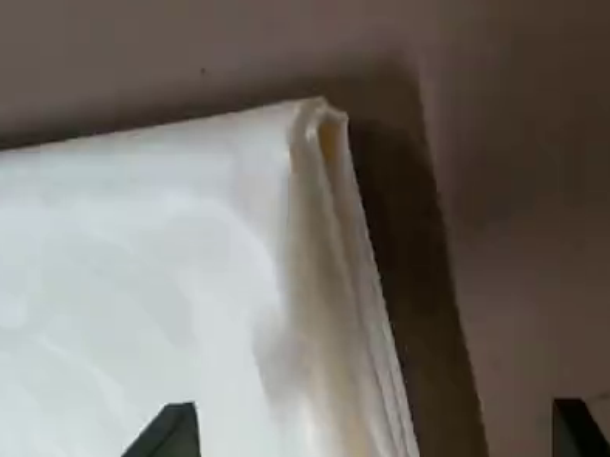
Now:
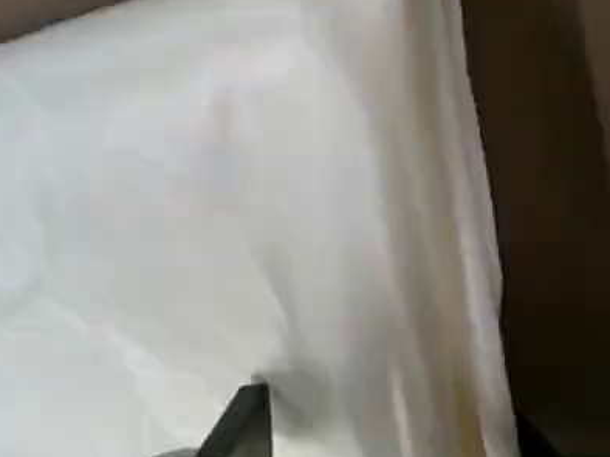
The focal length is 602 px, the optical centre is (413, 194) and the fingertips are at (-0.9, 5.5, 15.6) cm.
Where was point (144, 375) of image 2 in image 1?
[107, 389]
